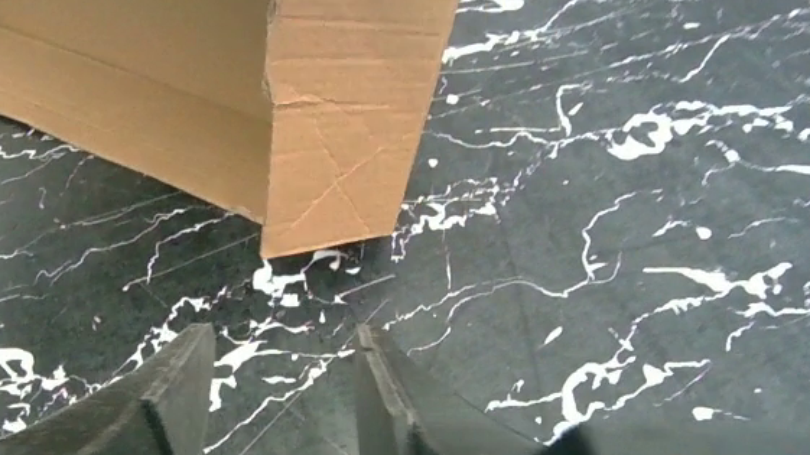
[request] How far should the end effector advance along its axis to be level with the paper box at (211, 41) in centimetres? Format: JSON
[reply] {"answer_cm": 19.6}
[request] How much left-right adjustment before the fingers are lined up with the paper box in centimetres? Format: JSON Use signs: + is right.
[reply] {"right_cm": -3.9}
